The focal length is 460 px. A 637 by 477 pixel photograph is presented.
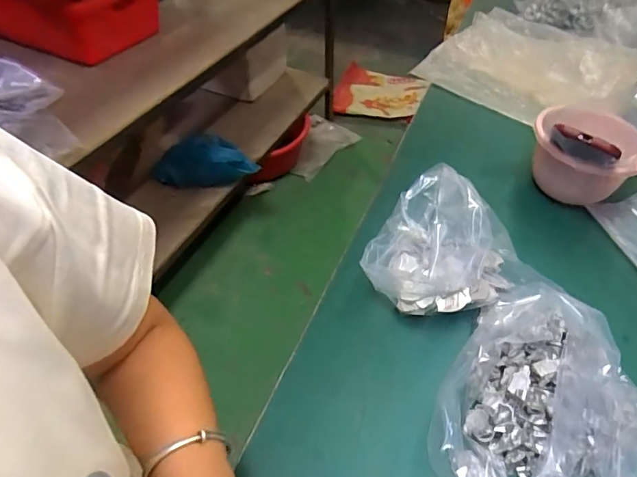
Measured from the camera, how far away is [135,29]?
1098 millimetres

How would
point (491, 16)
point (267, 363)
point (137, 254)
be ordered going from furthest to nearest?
point (267, 363) > point (491, 16) > point (137, 254)

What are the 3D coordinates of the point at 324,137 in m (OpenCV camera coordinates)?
(0.028, -0.418, 1.898)

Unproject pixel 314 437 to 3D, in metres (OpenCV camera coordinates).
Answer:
(-0.003, 0.175, 0.403)

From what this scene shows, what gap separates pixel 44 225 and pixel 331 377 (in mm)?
293

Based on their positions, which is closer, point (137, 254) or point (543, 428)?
point (137, 254)

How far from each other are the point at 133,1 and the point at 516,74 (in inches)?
33.48

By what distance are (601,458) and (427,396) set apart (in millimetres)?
151

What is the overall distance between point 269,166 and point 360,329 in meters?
1.264

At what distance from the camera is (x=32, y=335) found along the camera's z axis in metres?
0.216

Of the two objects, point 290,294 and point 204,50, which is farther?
point 290,294

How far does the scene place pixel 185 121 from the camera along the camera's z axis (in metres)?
1.632

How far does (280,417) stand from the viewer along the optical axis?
0.414 metres

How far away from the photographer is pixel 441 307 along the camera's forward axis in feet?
1.549

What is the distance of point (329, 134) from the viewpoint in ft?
6.280

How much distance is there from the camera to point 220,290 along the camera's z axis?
1.390 meters

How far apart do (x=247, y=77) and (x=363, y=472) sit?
142.1cm

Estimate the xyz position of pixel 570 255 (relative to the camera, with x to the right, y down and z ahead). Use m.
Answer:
(0.316, 0.022, 0.550)

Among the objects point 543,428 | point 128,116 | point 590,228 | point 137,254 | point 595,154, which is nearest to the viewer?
point 137,254

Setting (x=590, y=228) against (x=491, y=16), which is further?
(x=491, y=16)

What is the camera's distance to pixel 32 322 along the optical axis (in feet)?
0.707

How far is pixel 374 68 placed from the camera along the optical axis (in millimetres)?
2260

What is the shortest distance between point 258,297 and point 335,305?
2.902 feet
